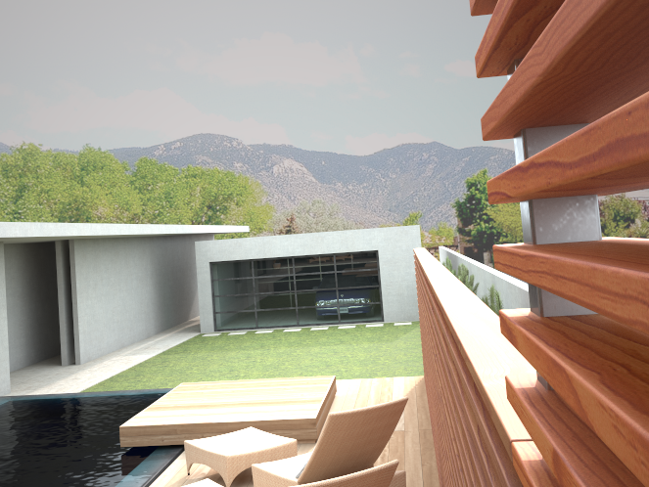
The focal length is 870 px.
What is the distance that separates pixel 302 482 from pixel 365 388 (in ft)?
16.9

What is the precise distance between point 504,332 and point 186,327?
2797 centimetres

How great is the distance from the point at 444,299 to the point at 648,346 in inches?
105

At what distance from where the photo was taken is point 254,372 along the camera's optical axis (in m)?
17.7

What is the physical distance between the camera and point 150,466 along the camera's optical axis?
816 centimetres

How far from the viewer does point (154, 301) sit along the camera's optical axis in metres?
26.9

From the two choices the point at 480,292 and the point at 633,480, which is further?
the point at 480,292

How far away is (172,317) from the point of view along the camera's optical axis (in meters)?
28.9

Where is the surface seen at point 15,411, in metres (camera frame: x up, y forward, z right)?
(-2.22, 11.49, -4.11)

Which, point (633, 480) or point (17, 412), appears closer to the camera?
point (633, 480)

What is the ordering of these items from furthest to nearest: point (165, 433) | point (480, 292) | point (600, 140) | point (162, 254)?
1. point (162, 254)
2. point (480, 292)
3. point (165, 433)
4. point (600, 140)

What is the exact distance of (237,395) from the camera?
1017 centimetres

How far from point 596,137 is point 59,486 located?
7.90 metres

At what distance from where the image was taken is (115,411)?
36.2 feet

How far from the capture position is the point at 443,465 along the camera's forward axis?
526 centimetres

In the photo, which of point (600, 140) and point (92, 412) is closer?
point (600, 140)

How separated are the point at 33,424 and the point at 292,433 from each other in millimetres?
3695

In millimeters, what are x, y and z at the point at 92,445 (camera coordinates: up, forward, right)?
(-2123, 9204, -2449)

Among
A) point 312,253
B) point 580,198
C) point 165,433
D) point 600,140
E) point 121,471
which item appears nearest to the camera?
point 600,140

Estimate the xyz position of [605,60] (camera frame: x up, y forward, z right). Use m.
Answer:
(0.13, 0.62, 0.20)

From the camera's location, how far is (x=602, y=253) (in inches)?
27.1

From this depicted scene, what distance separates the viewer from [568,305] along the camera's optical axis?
105cm

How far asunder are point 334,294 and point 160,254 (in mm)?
5960
